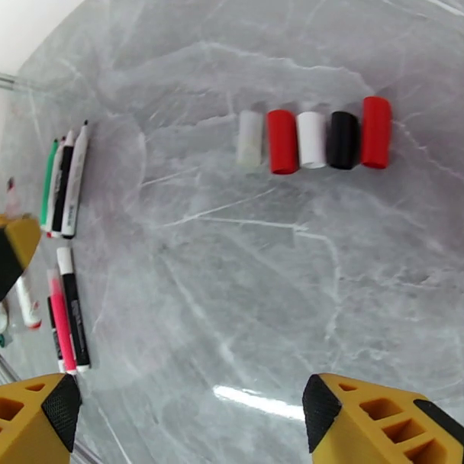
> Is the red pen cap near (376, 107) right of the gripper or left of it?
right
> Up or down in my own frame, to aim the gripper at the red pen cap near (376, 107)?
up
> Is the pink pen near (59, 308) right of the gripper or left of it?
left
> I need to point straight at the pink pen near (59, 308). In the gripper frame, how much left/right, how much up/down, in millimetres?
159 left / 161 down
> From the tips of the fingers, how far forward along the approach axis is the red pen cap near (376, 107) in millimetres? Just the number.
97
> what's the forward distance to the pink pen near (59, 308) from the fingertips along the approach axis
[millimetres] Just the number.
223
